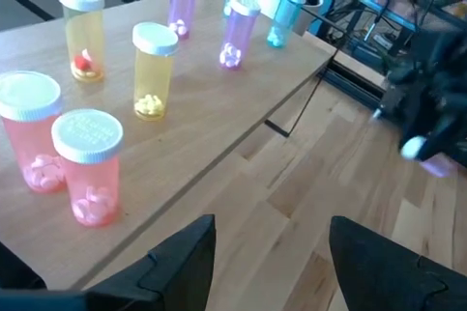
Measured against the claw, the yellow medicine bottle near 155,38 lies left.
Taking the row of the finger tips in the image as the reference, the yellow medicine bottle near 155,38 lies above it.
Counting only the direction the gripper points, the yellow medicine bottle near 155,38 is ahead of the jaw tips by 10.8 centimetres.
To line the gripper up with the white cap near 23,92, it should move 10.6 centimetres left and 4.4 centimetres up.
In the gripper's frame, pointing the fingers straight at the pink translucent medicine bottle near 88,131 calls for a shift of 7.7 centimetres left and 2.9 centimetres up.
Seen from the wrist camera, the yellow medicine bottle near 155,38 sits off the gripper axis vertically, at 7.0 centimetres up.
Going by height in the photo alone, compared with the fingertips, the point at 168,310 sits lower.
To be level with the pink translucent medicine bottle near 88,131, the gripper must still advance 3.0 centimetres.
